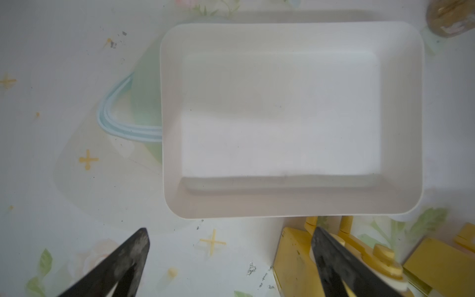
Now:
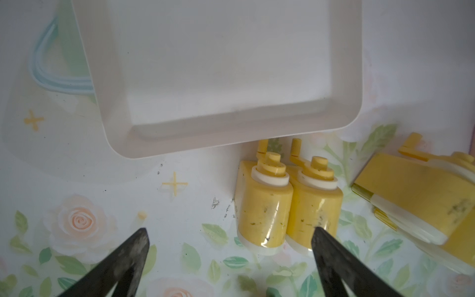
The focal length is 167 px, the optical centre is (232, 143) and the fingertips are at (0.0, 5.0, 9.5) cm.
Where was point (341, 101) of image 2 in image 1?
[394, 182]
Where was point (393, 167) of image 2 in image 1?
[453, 261]
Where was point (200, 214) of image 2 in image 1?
[234, 279]
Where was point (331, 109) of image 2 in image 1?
[381, 187]
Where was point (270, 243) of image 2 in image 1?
out of view
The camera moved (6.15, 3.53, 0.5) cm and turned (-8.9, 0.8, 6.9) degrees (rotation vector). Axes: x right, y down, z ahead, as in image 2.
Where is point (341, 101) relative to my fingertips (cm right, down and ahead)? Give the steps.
In image 1: (394, 182)
Lens distortion: small
Without the rotation = (394, 182) rotated by (8.9, -0.8, -6.9) degrees = (389, 136)
Shift in x = 389 - 341 = 48 px
Pixels from centre = 389 - 232 = 157 px
Depth = (focal length * move right - pixels from centre * move ahead) / shift = (167 * 6.15 - 157 * 0.5) / 48 = (1027.05 - 78.5) / 48 = 948.55 / 48 = 19.8 cm
Right of the camera ≈ 13.0 cm
Down from the camera ≈ -4.7 cm
From the fingertips = (right, down, depth) - fingertips = (13.0, -4.7, 19.8) - (0.0, 5.0, 9.5) = (13.0, -9.7, 10.3) cm
Is that point where the fingertips would close? no
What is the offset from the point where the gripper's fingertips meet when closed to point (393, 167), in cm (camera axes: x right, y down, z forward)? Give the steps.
In image 1: (453, 261)
Lens distortion: small
Without the rotation = (453, 261) rotated by (8.9, -0.8, -6.9) degrees = (440, 200)
Shift in x = 440 - 393 = 47 px
Pixels from centre = 440 - 232 = 208 px
Depth = (focal length * move right - pixels from centre * move ahead) / shift = (167 * 6.15 - 208 * 0.5) / 47 = (1027.05 - 104) / 47 = 923.05 / 47 = 19.6 cm
Right of the camera ≈ 19.0 cm
Down from the camera ≈ 2.6 cm
From the fingertips = (right, down, depth) - fingertips = (19.0, 2.6, 19.6) - (0.0, 5.0, 9.5) = (19.0, -2.4, 10.1) cm
Is that point where the fingertips would close? no
